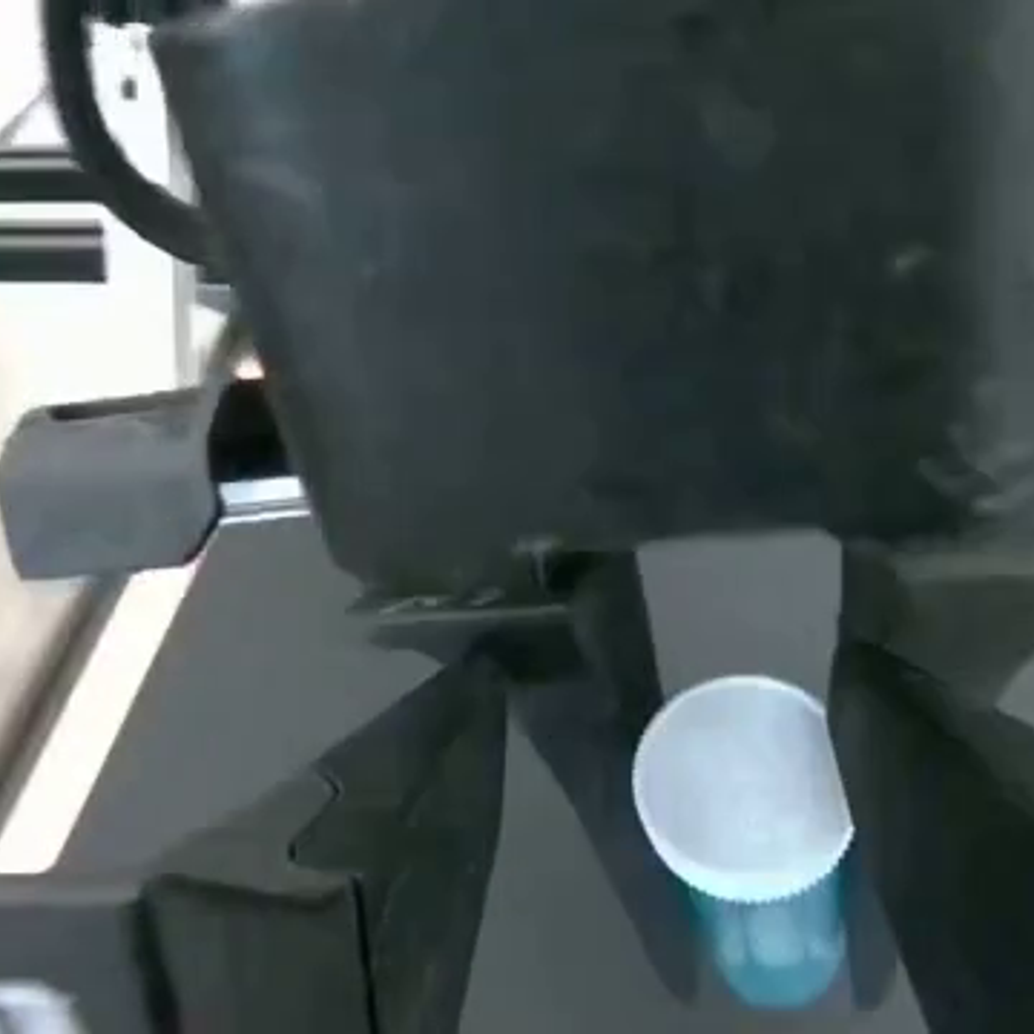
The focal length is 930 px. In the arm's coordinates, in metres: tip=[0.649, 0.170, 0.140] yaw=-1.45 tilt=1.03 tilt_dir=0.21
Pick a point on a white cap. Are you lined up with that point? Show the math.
White cap: pixel (736, 779)
Where the gripper would land, going straight down: (669, 683)
Offset right in the picture ≈ 0.007 m
Offset up in the picture ≈ -0.012 m
Picture right, in the arm's axes = (cos(yaw), sin(yaw)) = (cos(-1.45), sin(-1.45)) = (0.121, -0.993)
Picture up, in the arm's axes = (-sin(yaw), cos(yaw)) = (0.993, 0.121)
Move = offset right × picture right + offset up × picture up = 0.007 × (0.121, -0.993) + (-0.012) × (0.993, 0.121) = (-0.011, -0.008) m
New position = tip + move = (0.649, 0.170) + (-0.011, -0.008) = (0.638, 0.162) m
Length of the move = √((-0.011)² + (-0.008)²) = 0.014 m
Lined up (within 0.02 m)? 0.014 < 0.02, so yes
